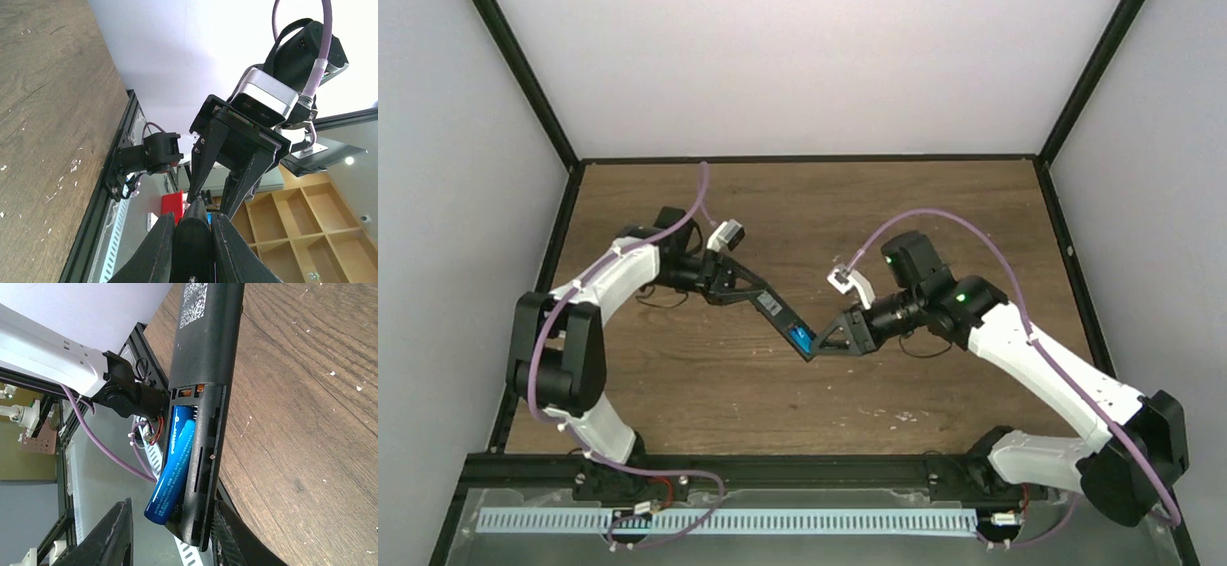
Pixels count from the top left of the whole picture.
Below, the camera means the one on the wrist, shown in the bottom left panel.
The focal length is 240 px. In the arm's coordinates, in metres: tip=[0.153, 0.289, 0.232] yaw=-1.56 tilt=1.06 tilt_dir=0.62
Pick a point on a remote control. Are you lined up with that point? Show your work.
Remote control: pixel (208, 336)
Going straight down, the gripper lands at: (182, 515)
Error right in the picture ≈ 0.027 m
Error up in the picture ≈ 0.065 m
Picture right, in the arm's axes = (cos(yaw), sin(yaw)) = (cos(-1.56), sin(-1.56)) = (0.011, -1.000)
Picture up, in the arm's axes = (-sin(yaw), cos(yaw)) = (1.000, 0.011)
Move = error right × picture right + error up × picture up = 0.027 × (0.011, -1.000) + 0.065 × (1.000, 0.011) = (0.065, -0.026) m
Goal = tip + move = (0.153, 0.289) + (0.065, -0.026) = (0.218, 0.263) m
Distance to move = √(0.065² + (-0.026)²) = 0.070 m
Lined up (within 0.02 m)? 0.070 ≥ 0.02, so no
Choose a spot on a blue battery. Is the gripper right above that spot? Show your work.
Blue battery: pixel (174, 465)
Going straight down, the gripper lands at: (182, 515)
Error right in the picture ≈ 0.001 m
Error up in the picture ≈ 0.019 m
Picture right, in the arm's axes = (cos(yaw), sin(yaw)) = (cos(-1.56), sin(-1.56)) = (0.011, -1.000)
Picture up, in the arm's axes = (-sin(yaw), cos(yaw)) = (1.000, 0.011)
Move = error right × picture right + error up × picture up = 0.001 × (0.011, -1.000) + 0.019 × (1.000, 0.011) = (0.019, -0.001) m
Goal = tip + move = (0.153, 0.289) + (0.019, -0.001) = (0.172, 0.288) m
Distance to move = √(0.019² + (-0.001)²) = 0.019 m
Lined up (within 0.02 m)? 0.019 < 0.02, so yes
